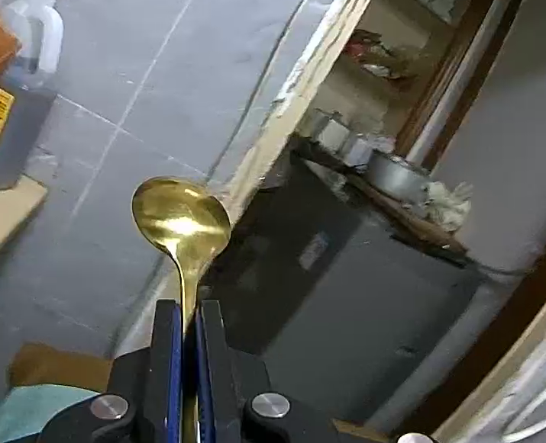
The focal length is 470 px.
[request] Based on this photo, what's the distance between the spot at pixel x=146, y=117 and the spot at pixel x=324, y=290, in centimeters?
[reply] roughly 69.2 centimeters
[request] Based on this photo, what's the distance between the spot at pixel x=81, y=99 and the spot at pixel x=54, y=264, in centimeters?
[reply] roughly 24.6 centimeters
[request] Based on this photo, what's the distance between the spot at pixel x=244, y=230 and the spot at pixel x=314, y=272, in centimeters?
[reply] roughly 56.5 centimeters
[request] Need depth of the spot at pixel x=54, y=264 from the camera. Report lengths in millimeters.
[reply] Maybe 625 millimeters.
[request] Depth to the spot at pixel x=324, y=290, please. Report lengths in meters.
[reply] 1.126 meters from the camera.
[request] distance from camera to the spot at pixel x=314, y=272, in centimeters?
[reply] Estimated at 114.9 centimeters.
